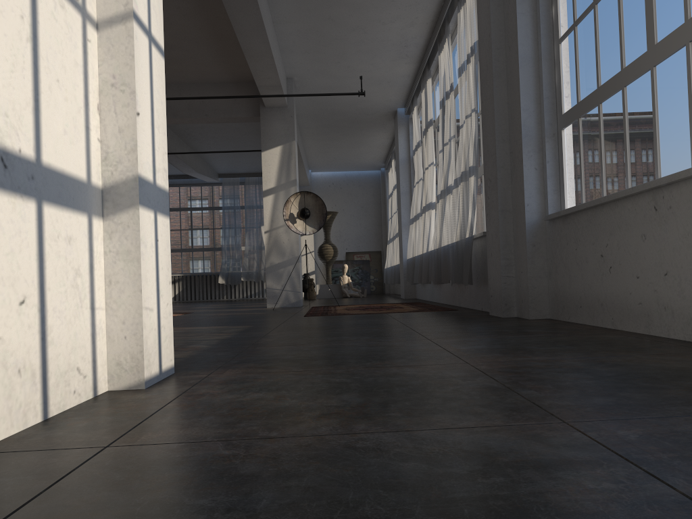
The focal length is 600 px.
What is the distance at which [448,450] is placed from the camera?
127 centimetres

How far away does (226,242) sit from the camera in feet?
61.9

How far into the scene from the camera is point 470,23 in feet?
22.0

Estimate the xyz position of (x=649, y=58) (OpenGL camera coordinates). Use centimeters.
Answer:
(164, 127, -354)

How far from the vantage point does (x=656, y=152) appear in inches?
138

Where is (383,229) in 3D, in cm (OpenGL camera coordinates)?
(38, 137, -1901)

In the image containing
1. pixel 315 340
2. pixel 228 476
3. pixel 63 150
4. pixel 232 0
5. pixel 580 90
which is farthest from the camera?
pixel 232 0

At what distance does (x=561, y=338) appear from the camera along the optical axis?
3.41 metres

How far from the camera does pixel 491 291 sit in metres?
5.80

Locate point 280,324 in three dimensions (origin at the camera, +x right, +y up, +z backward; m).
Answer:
(-0.87, -0.49, -5.75)

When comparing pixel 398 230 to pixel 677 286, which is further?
pixel 398 230

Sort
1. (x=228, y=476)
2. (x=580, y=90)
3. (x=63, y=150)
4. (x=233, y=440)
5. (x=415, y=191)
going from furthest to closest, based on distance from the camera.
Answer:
(x=415, y=191) → (x=580, y=90) → (x=63, y=150) → (x=233, y=440) → (x=228, y=476)

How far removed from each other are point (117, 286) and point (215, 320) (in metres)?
4.70

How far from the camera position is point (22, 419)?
162 centimetres

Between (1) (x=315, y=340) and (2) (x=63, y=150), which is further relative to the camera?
(1) (x=315, y=340)

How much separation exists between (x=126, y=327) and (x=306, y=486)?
1410 mm

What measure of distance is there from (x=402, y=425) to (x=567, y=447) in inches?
16.4

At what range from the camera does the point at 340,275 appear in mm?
19053

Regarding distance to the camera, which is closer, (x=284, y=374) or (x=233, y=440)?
(x=233, y=440)

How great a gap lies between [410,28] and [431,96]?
4.48 ft

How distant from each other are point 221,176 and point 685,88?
17002mm

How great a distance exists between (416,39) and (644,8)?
5.75m

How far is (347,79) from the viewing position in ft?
34.7
